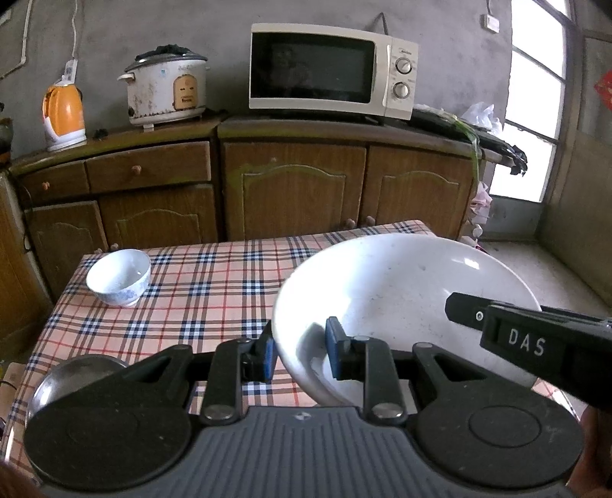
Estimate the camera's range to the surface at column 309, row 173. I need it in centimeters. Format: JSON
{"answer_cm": 70.6}

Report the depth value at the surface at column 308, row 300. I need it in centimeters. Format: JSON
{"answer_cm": 16.3}

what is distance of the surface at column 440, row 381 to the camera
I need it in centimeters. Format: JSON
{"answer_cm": 6.8}

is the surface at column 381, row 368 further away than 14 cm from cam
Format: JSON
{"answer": false}

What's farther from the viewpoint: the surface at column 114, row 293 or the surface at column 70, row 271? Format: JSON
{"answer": "surface at column 70, row 271"}

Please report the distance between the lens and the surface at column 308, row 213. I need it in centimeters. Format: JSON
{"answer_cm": 76.7}

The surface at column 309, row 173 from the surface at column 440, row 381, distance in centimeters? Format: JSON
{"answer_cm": 68.9}

